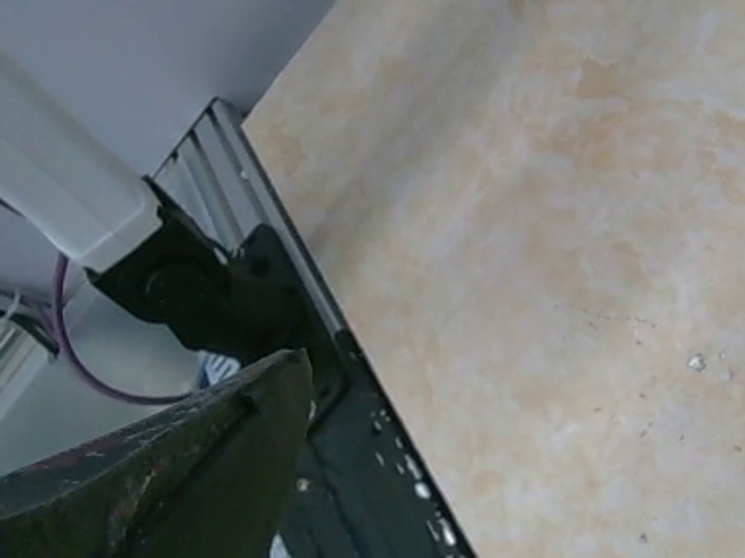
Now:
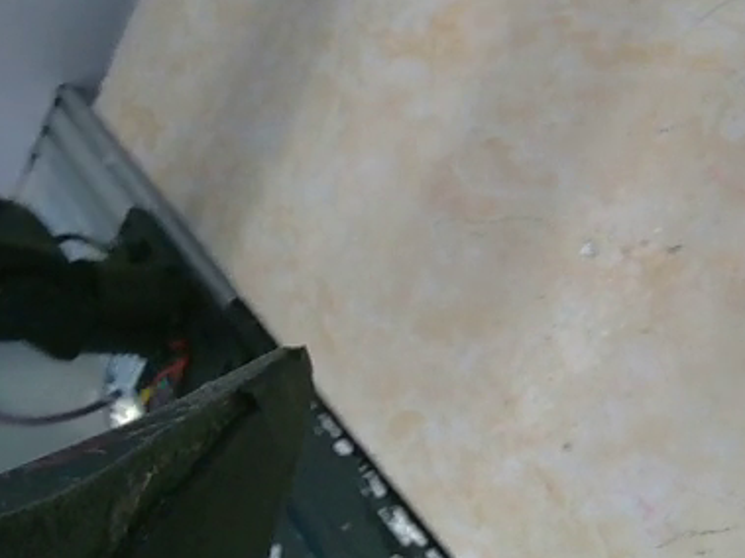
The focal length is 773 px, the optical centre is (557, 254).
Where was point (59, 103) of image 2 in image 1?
[209, 113]
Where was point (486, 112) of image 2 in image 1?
[621, 218]
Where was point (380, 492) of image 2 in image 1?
[451, 540]
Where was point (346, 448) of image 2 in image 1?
[425, 492]
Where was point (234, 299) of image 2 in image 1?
[343, 329]
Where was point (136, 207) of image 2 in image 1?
[265, 224]
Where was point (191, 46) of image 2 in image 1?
[348, 93]
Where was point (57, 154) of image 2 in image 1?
[197, 158]
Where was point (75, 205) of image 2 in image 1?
[205, 209]
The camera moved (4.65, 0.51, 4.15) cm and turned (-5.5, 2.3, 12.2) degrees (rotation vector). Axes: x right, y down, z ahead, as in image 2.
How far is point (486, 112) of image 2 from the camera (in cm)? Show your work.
Same point in image 1: (621, 218)
Lens distortion: small
Corrected for the turn = (621, 218) rotated by (5.5, -2.3, -12.2) degrees = (574, 134)
Shift in x = 574 - 486 = 88 px
Pixels from centre = 574 - 557 = 17 px
Depth = (focal length * move right - pixels from centre * move ahead) / shift = (773 * 4.65 - 17 * 4.15) / 88 = (3594.45 - 70.55) / 88 = 3523.9 / 88 = 40.0 cm
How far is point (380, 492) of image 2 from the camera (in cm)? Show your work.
Same point in image 1: (451, 540)
Lens distortion: small
Corrected for the turn = (451, 540) rotated by (5.5, -2.3, -12.2) degrees = (477, 478)
Shift in x = 477 - 380 = 97 px
Pixels from centre = 477 - 557 = -80 px
Depth = (focal length * move right - pixels from centre * move ahead) / shift = (773 * 4.65 - (-80) * 4.15) / 97 = (3594.45 - (-332)) / 97 = 3926.45 / 97 = 40.5 cm
